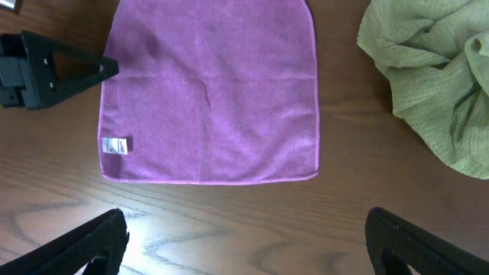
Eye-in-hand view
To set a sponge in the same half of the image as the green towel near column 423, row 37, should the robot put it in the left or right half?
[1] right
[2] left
1
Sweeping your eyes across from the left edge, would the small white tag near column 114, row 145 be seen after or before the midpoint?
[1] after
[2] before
2
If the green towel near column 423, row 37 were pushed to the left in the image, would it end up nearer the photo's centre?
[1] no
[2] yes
2
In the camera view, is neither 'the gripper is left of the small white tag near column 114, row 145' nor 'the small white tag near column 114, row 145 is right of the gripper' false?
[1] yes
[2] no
2
